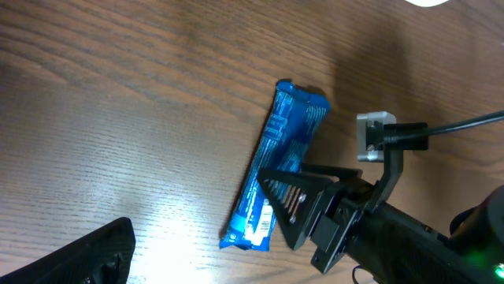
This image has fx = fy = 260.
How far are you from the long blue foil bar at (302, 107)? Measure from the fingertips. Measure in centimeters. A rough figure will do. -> About 20 cm from the long blue foil bar at (302, 107).
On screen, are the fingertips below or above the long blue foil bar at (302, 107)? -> In the frame, the fingertips are below the long blue foil bar at (302, 107).
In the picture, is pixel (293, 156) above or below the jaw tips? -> In the picture, pixel (293, 156) is above the jaw tips.
